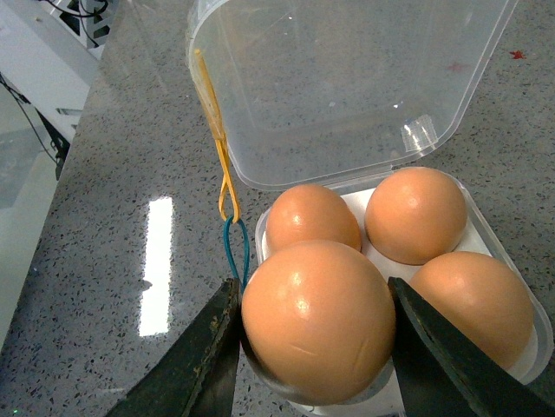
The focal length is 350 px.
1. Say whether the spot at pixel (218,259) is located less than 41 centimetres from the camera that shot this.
yes
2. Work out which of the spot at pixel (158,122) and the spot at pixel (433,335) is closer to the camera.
the spot at pixel (433,335)
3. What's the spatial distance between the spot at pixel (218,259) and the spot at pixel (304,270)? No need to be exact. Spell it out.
thirteen centimetres
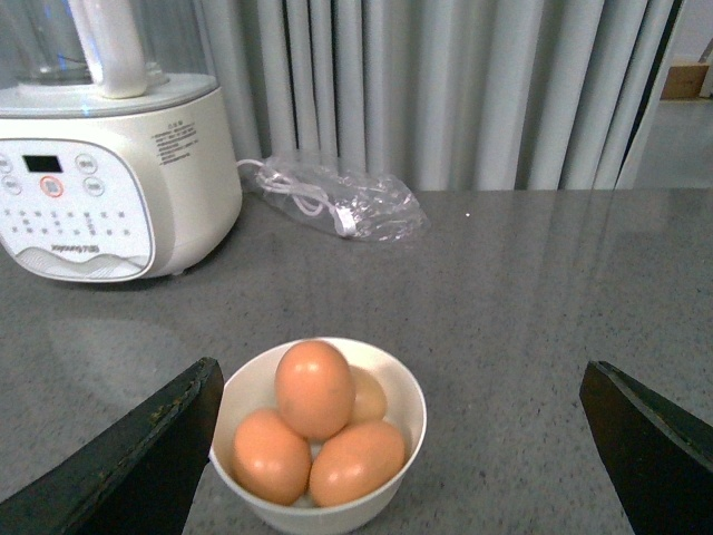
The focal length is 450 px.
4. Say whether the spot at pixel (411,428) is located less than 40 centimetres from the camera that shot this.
yes
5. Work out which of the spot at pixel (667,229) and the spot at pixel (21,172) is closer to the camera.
the spot at pixel (21,172)
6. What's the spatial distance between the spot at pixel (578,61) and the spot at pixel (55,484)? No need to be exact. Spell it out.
sixty-six centimetres
